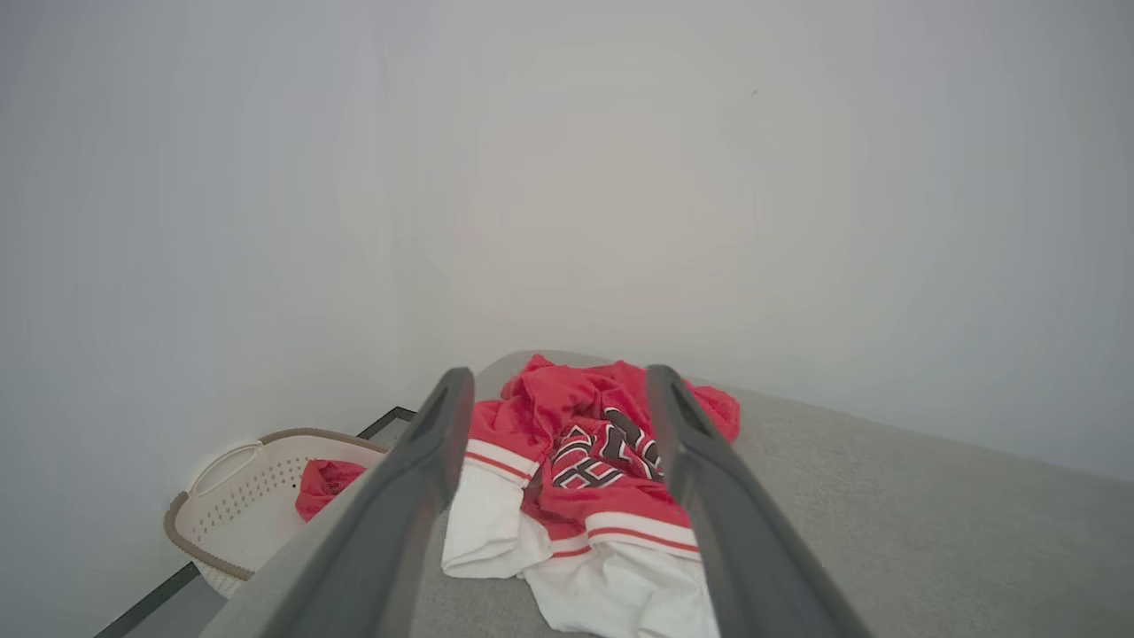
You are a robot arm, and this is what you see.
Question: Measure the width of the white sleeve at (498, 543) from the image.
a: 109 millimetres b: 64 millimetres
Answer: b

Question: How far away from the viewer does the white sleeve at (498, 543) sit?
a: 479 millimetres b: 86 millimetres c: 270 millimetres d: 152 millimetres
Answer: c

